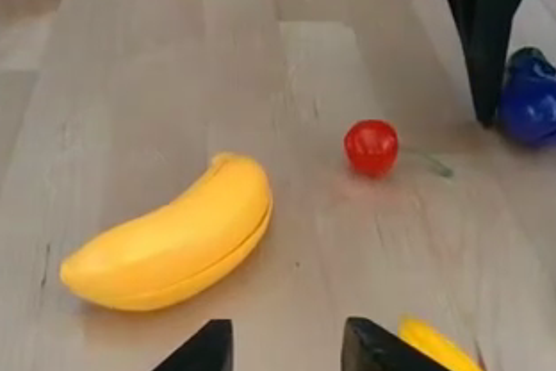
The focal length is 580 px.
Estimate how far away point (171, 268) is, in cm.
20.5
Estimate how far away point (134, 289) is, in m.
0.205
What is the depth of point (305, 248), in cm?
24.4
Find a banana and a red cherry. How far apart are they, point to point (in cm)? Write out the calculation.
Banana: pixel (168, 252), depth ≈ 20.4 cm
Red cherry: pixel (371, 140), depth ≈ 26.1 cm
Difference across the image ≈ 9.9 cm
Depth difference = 26.1 − 20.4 = 5.7 cm
Total distance = √(difference across the image² + depth difference²) = √(9.9² + 5.7²) = 11.4 cm
